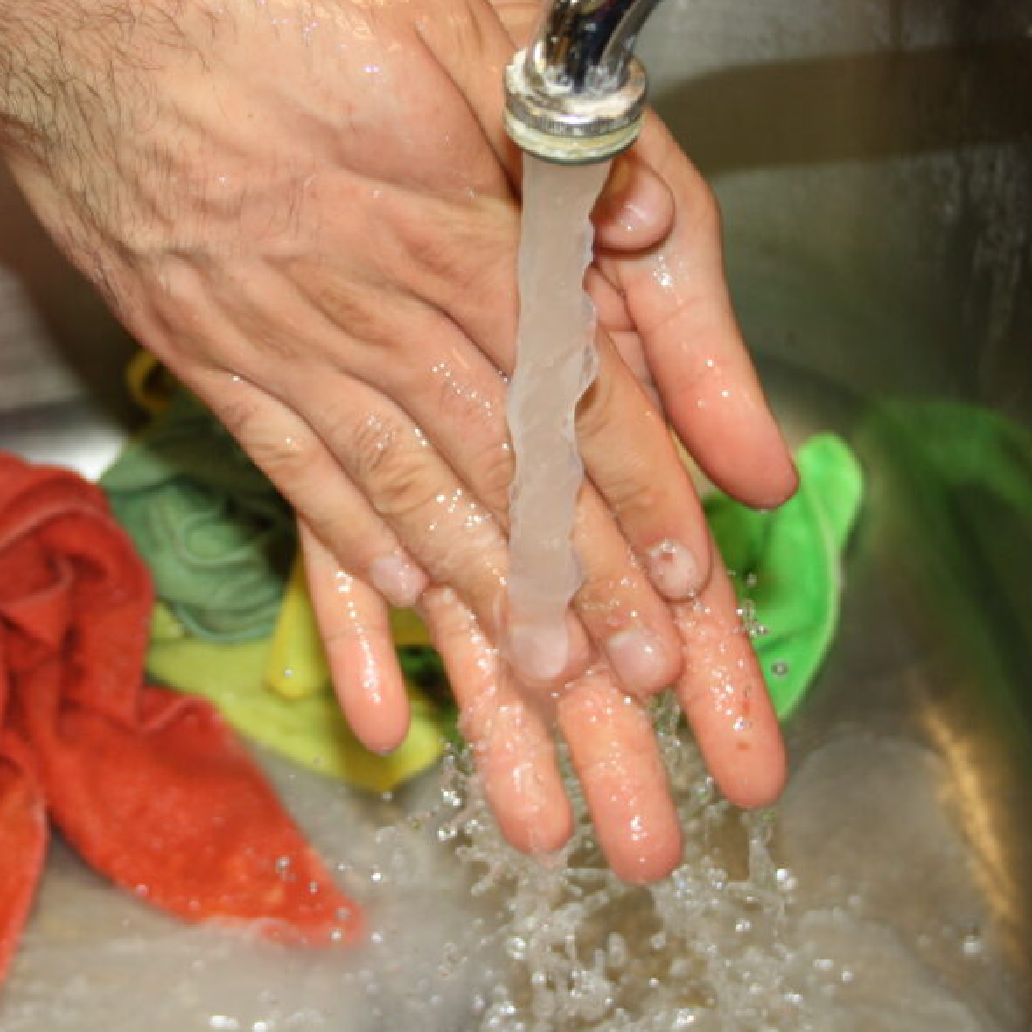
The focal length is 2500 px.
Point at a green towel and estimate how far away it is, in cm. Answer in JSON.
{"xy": [794, 564], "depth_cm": 59.2}
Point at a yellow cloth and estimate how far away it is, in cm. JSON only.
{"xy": [296, 693], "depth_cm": 58.3}
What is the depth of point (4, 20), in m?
0.459
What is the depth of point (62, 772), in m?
0.568
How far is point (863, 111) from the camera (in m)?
0.589
